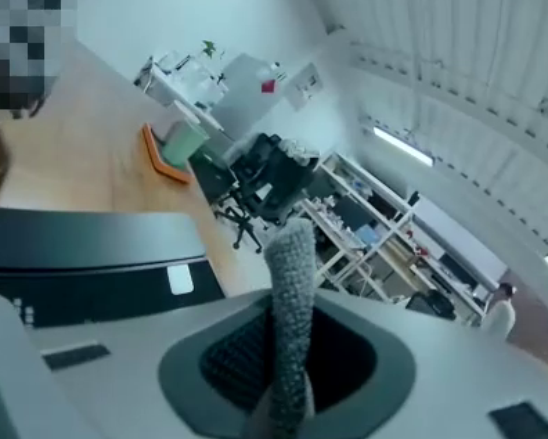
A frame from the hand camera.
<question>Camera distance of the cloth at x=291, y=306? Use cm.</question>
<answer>9.1 centimeters</answer>
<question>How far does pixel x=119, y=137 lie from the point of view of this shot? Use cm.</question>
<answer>34.4 centimeters</answer>
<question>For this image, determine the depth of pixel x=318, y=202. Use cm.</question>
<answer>311.7 centimeters</answer>
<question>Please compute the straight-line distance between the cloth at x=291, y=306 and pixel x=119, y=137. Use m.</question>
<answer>0.444 meters</answer>
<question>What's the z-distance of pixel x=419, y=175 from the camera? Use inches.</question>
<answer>131.1 inches</answer>
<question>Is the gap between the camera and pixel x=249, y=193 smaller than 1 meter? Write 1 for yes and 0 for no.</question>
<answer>0</answer>
